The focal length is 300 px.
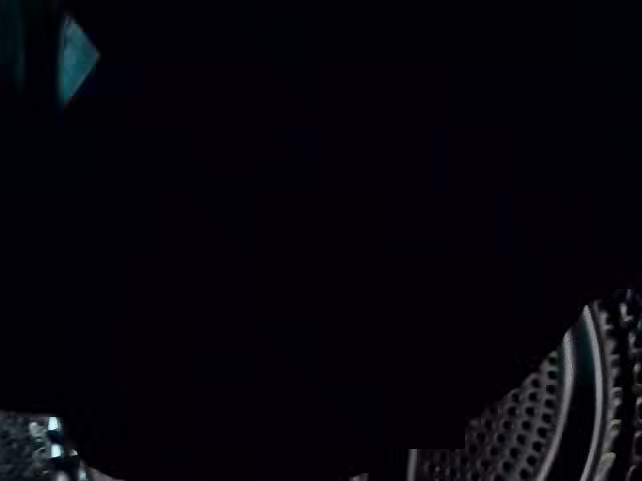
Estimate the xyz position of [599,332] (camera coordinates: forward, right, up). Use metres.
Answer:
(0.312, 0.281, -0.083)

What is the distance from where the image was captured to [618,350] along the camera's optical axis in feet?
1.005

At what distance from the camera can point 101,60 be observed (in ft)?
0.263

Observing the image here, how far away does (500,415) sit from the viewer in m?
0.330

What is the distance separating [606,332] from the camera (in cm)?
30.8

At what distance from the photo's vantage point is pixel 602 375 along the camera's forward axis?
311mm

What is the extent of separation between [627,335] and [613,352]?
0.022 metres

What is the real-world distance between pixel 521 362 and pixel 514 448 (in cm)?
32.3

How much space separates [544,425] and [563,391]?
0.135ft

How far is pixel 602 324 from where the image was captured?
1.018 feet

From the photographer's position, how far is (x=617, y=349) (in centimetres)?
30.7

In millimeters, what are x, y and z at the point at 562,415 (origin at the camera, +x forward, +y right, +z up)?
(315, 245, -171)

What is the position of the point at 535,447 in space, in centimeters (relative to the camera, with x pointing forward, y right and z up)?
(31.5, 21.6, -20.4)

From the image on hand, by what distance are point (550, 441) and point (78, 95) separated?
44.7cm

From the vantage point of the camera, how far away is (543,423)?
1.047ft

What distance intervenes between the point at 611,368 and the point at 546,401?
0.072 metres

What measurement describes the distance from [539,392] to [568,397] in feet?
0.087

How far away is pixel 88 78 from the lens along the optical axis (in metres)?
0.086
